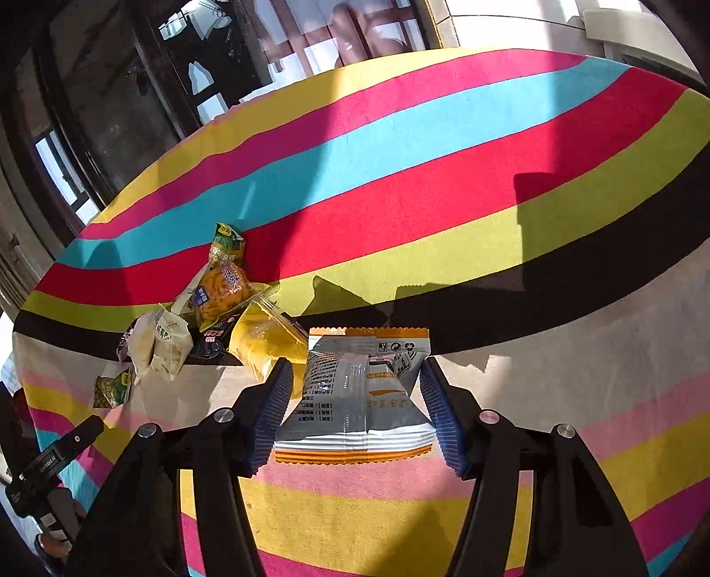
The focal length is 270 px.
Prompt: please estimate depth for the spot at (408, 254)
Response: ~193mm

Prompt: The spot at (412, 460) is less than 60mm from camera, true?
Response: No

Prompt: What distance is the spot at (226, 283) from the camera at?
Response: ~217mm

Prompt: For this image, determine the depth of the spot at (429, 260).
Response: ~183mm

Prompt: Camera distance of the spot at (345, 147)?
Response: ~230mm

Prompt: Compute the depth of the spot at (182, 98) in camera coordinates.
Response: ~376mm

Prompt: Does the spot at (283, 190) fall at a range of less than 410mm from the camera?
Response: Yes

